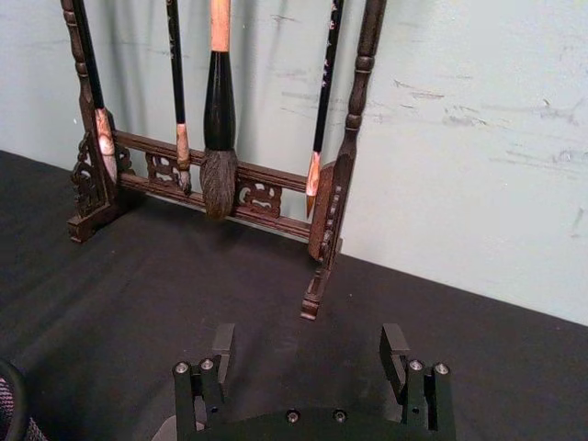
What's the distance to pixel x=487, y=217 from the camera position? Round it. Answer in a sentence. Pixel x=487, y=217 has a depth from the camera of 31 cm.
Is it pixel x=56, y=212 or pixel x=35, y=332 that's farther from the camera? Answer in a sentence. Comparing how far pixel x=56, y=212 and pixel x=35, y=332 are from the camera, the farther is pixel x=56, y=212.
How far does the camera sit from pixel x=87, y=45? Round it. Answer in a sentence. Pixel x=87, y=45 sits 30 cm from the camera.
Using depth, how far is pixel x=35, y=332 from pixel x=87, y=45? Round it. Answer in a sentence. In the real scene, pixel x=35, y=332 and pixel x=87, y=45 are separated by 24 cm, point to point.
